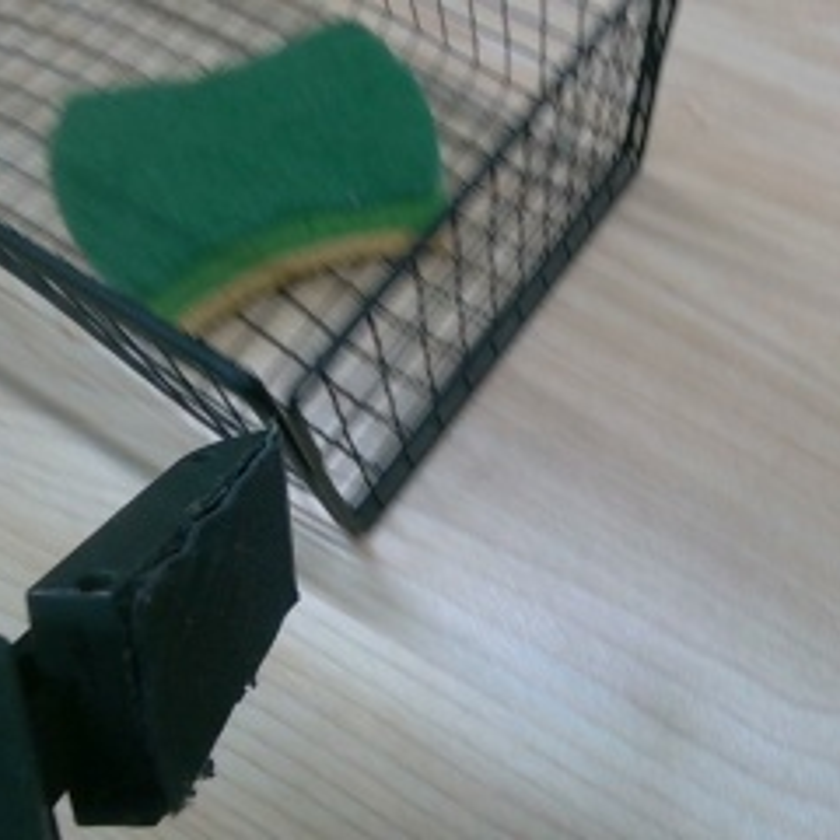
What's your best estimate of how long the sponge at (246,176) is? Use cm.

9.5 cm

How wide is the sponge at (246,176), so I know how far to open the claw? Use cm.

6.2 cm

